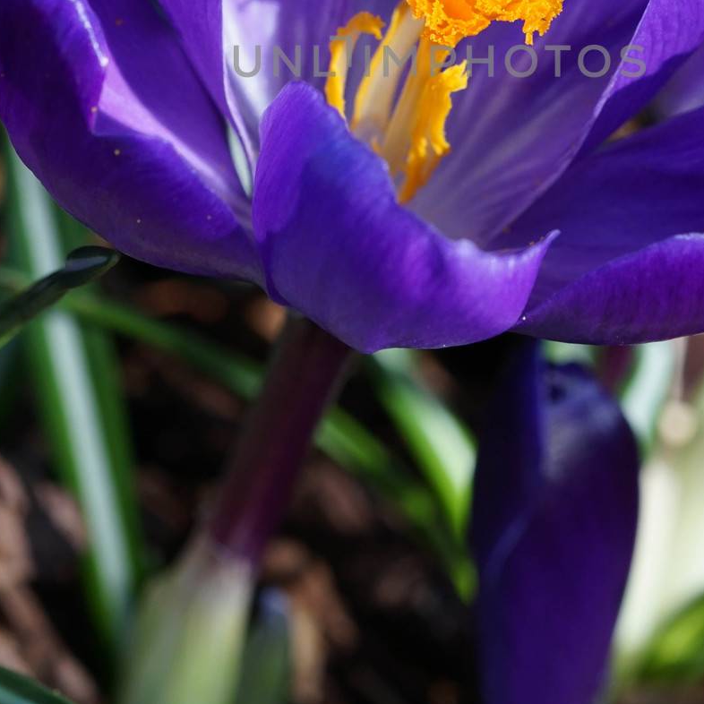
what is distance of the flower stem @ x=275, y=440 to the camera
I need it in millimeters. Answer: 170
Calculate the distance from the flower stem @ x=275, y=440 to the yellow stamen @ x=438, y=27. I need it in millimeters. Answer: 30
If I'm looking through this camera, how far away is the yellow stamen @ x=438, y=27 (millimeters)? Answer: 164
Depth reading at point x=257, y=249 (millimeters)? Answer: 147
What is the depth value of point x=37, y=507 (millimeters)? Answer: 203
Camera-to-point x=461, y=271 range (millimeters)? Answer: 139
